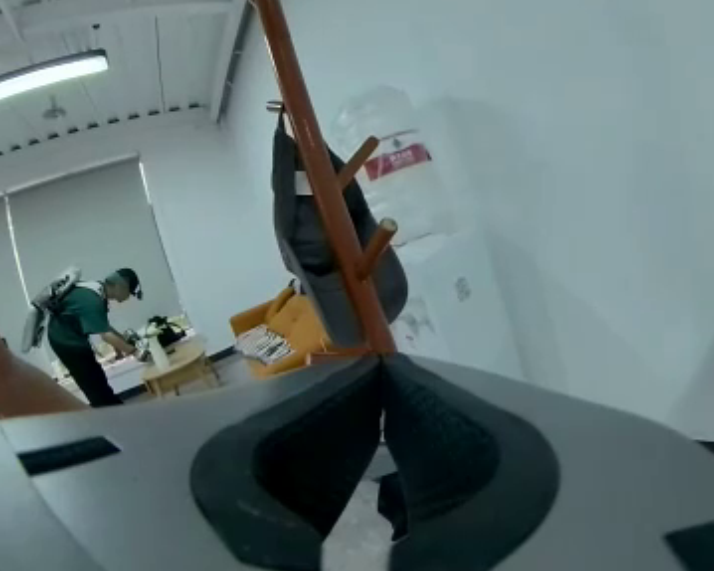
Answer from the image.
How far is the spot at pixel (160,394) from the spot at pixel (243,30) (metres)? No need to be exact.

approx 2.89 m

Which one is more distant from the lens: the spot at pixel (160,394) or the spot at pixel (534,52)?

The spot at pixel (160,394), it's more distant.

I want to know how far the spot at pixel (134,219) is from the camera. Report lengths in metres. No need to be exact.

It's 2.98 m away.

Along the viewing direction, how far away is the spot at pixel (522,140) (metres)? No need to be exact.

0.64 m.

I need to know if the spot at pixel (547,66) is closer than 0.22 m to the camera.

no

From this vantage point, how far off is the spot at pixel (370,100) (metres)? No need to be exact.

0.73 m.

